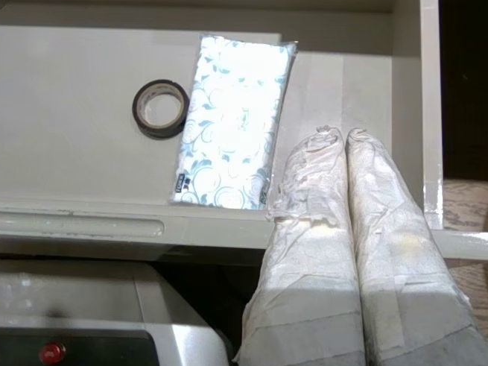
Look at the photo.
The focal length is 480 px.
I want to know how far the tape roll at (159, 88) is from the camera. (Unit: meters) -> 0.552 m
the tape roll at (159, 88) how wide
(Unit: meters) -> 0.064 m
